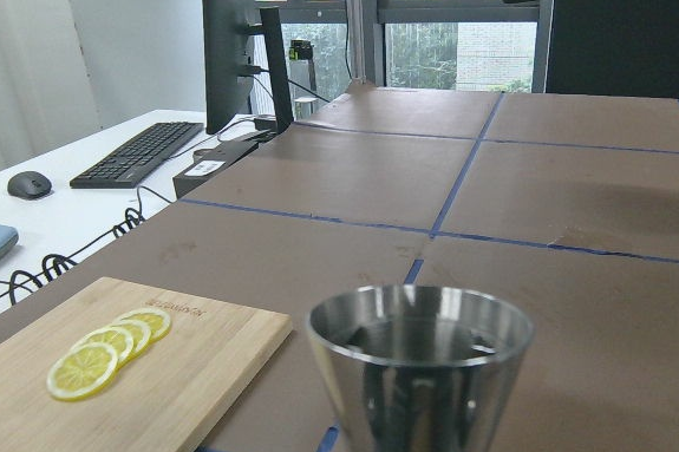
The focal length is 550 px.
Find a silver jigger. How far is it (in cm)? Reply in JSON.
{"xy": [379, 332], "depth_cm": 14.1}
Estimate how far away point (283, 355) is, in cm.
50.7
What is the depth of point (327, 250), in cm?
68.5
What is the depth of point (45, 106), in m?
2.308
